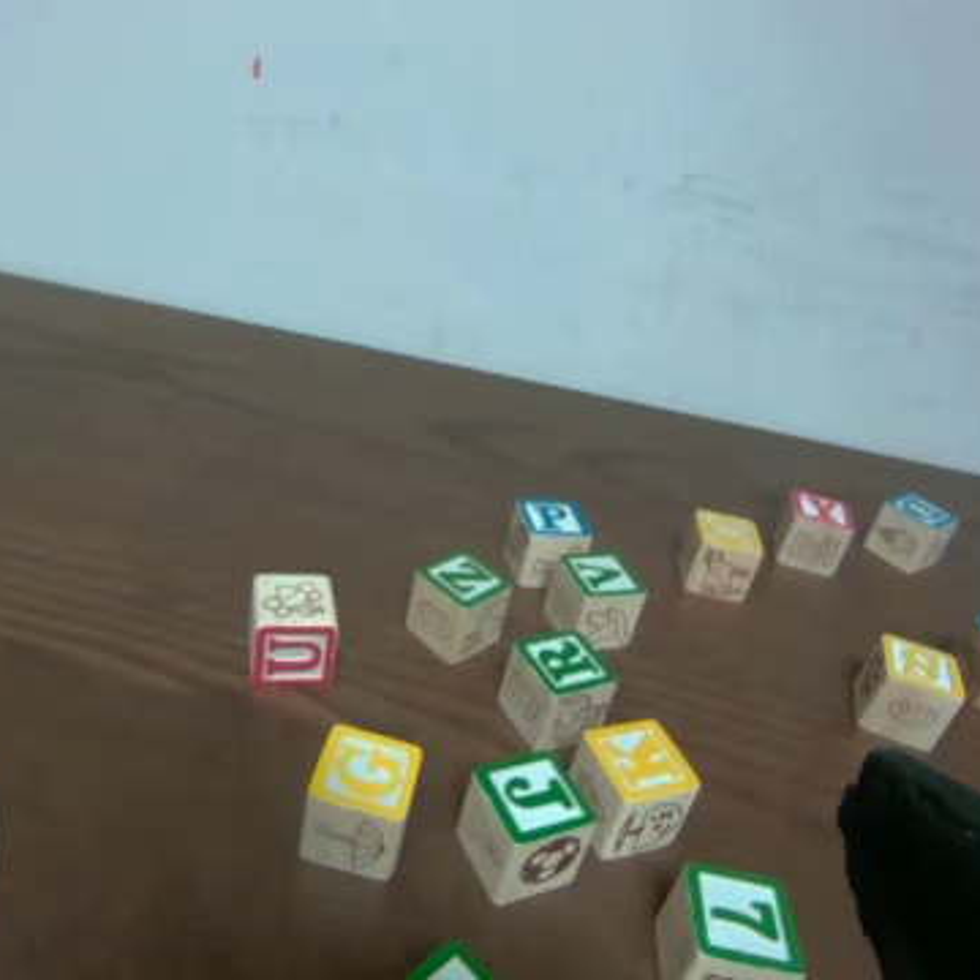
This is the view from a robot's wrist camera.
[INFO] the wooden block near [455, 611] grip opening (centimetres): 4
